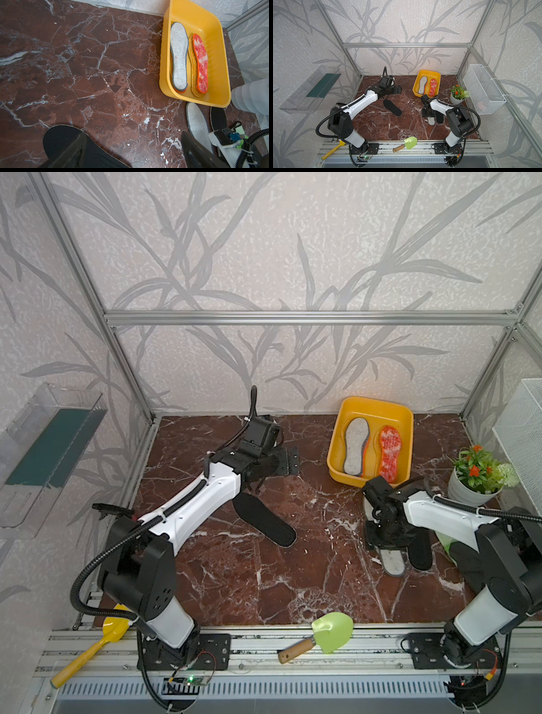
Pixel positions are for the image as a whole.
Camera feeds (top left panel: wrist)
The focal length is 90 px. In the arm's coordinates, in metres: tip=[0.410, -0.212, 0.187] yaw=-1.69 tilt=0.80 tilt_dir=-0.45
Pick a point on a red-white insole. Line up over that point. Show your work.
Red-white insole: at (200, 63)
Going straight down, the gripper lands at: (113, 121)
Offset right in the picture ≈ 0.318 m
Offset up in the picture ≈ 0.191 m
Picture right, in the arm's axes = (cos(yaw), sin(yaw)) = (cos(-1.69), sin(-1.69)) = (-0.119, -0.993)
Picture up, in the arm's axes = (-sin(yaw), cos(yaw)) = (0.993, -0.119)
Move = offset right × picture right + offset up × picture up = 0.318 × (-0.119, -0.993) + 0.191 × (0.993, -0.119) = (0.152, -0.339) m
Goal = tip + move = (0.410, -0.212) + (0.152, -0.339) = (0.562, -0.551) m
Distance to move = √(0.152² + (-0.339)²) = 0.372 m
Lined up already (within 0.02 m)? 0.372 ≥ 0.02, so no
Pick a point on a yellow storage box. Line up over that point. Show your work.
Yellow storage box: at (196, 101)
Going straight down, the gripper lands at: (113, 121)
Offset right in the picture ≈ 0.215 m
Offset up in the picture ≈ 0.048 m
Picture right, in the arm's axes = (cos(yaw), sin(yaw)) = (cos(-1.69), sin(-1.69)) = (-0.119, -0.993)
Picture up, in the arm's axes = (-sin(yaw), cos(yaw)) = (0.993, -0.119)
Move = offset right × picture right + offset up × picture up = 0.215 × (-0.119, -0.993) + 0.048 × (0.993, -0.119) = (0.022, -0.219) m
Goal = tip + move = (0.410, -0.212) + (0.022, -0.219) = (0.432, -0.431) m
Distance to move = √(0.022² + (-0.219)²) = 0.220 m
Lined up already (within 0.02 m)? 0.220 ≥ 0.02, so no
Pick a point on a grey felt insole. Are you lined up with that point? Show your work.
Grey felt insole: at (179, 55)
Going straight down, the gripper lands at: (113, 121)
Offset right in the picture ≈ 0.210 m
Offset up in the picture ≈ 0.201 m
Picture right, in the arm's axes = (cos(yaw), sin(yaw)) = (cos(-1.69), sin(-1.69)) = (-0.119, -0.993)
Picture up, in the arm's axes = (-sin(yaw), cos(yaw)) = (0.993, -0.119)
Move = offset right × picture right + offset up × picture up = 0.210 × (-0.119, -0.993) + 0.201 × (0.993, -0.119) = (0.175, -0.232) m
Goal = tip + move = (0.410, -0.212) + (0.175, -0.232) = (0.585, -0.444) m
Distance to move = √(0.175² + (-0.232)²) = 0.291 m
Lined up (within 0.02 m)? 0.291 ≥ 0.02, so no
